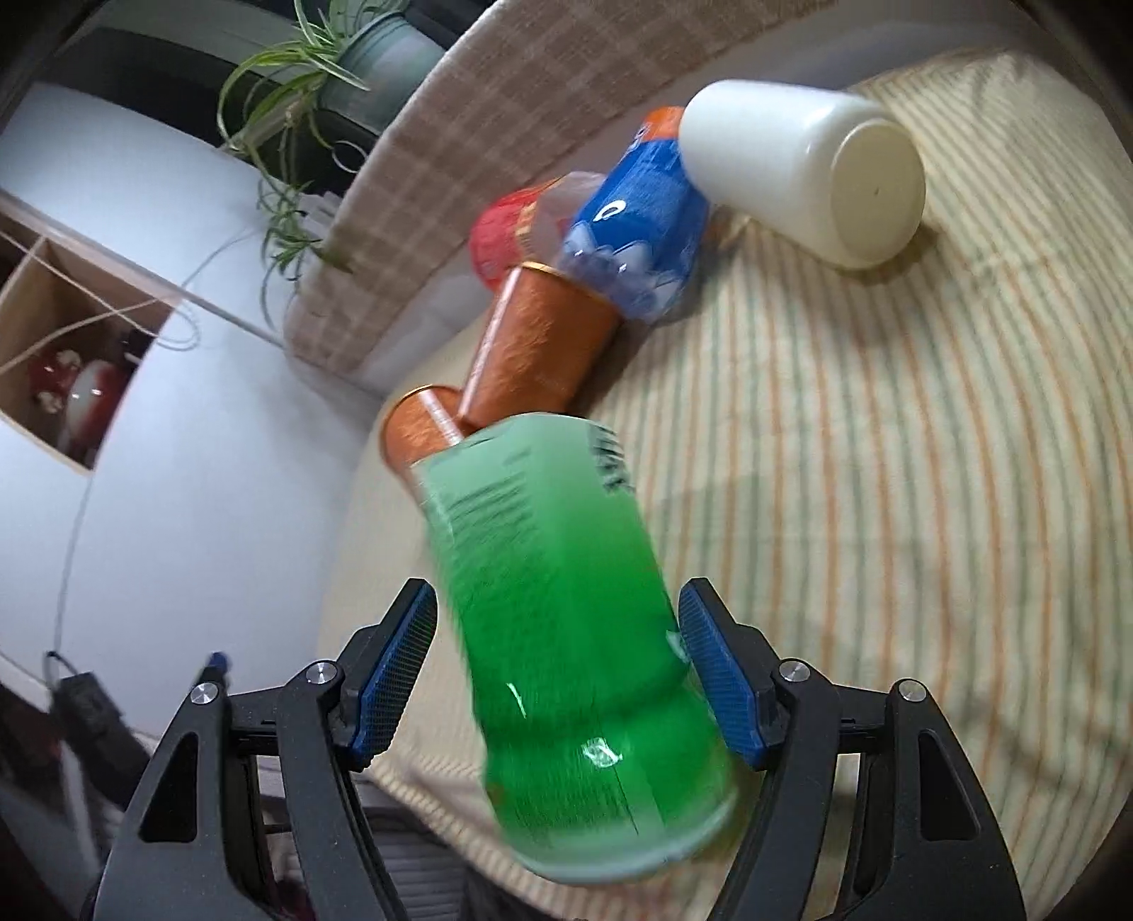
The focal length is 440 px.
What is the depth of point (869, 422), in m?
0.115
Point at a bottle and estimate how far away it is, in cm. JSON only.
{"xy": [631, 244], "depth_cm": 17.2}
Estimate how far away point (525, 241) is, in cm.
21.4
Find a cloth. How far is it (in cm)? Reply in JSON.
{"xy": [891, 462], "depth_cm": 10.5}
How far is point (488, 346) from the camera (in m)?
0.209
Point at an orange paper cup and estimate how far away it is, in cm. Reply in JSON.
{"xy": [549, 327], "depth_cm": 19.8}
